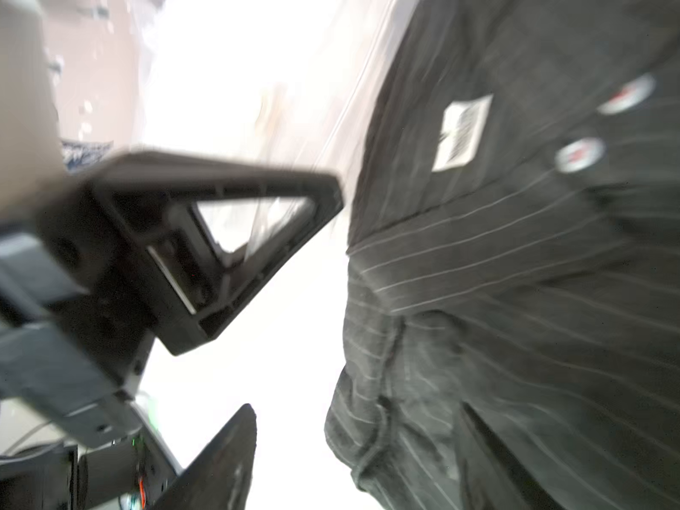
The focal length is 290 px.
In the wrist camera, up or down from the end effector centerline, how far is the small label at (464, 114) (cm)? Answer in a sentence.
=> Seen from the wrist camera, the small label at (464, 114) sits off the gripper axis vertically, at 8.2 cm up.
To line the hand up with the shirt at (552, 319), how far left or right, and how far up or down (cm)? Answer in a sentence.
=> The end effector points straight at the shirt after shifting 8.2 cm right and 1.4 cm up.
